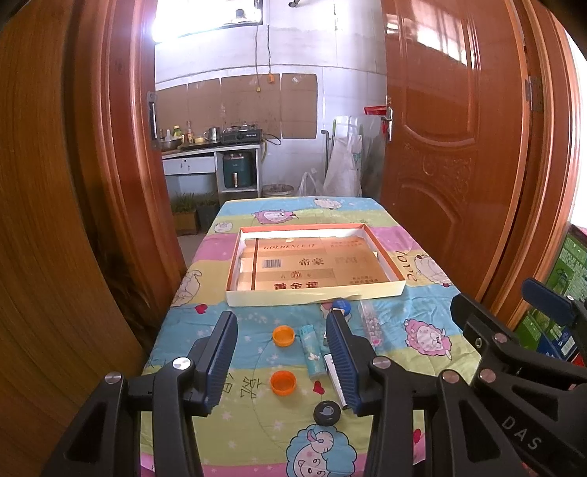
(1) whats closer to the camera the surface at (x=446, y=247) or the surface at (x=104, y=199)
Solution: The surface at (x=104, y=199).
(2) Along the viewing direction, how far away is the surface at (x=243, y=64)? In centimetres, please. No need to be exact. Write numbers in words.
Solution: One hundred seventy-nine centimetres.
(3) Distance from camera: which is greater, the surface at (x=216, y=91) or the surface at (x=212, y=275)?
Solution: The surface at (x=216, y=91).
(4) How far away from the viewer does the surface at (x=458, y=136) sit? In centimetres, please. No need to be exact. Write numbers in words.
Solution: Sixty-two centimetres.
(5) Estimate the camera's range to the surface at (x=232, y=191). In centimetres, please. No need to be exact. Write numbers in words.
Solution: One hundred ninety-one centimetres.
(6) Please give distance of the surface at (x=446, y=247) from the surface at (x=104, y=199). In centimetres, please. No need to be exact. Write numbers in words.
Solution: Ninety-five centimetres.
